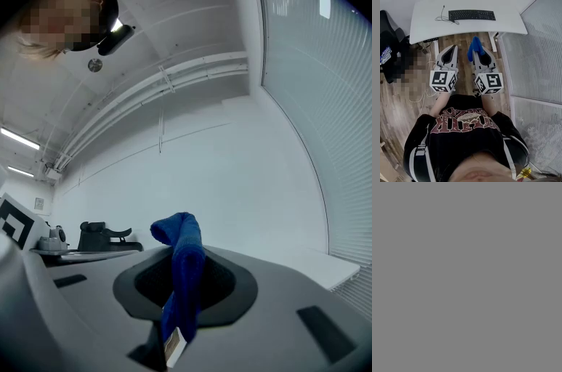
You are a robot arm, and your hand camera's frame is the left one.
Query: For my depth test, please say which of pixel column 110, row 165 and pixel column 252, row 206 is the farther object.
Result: The more distant is pixel column 110, row 165.
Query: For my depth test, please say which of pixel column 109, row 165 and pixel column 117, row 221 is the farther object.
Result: The more distant is pixel column 109, row 165.
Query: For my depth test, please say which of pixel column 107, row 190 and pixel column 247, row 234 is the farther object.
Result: The more distant is pixel column 107, row 190.
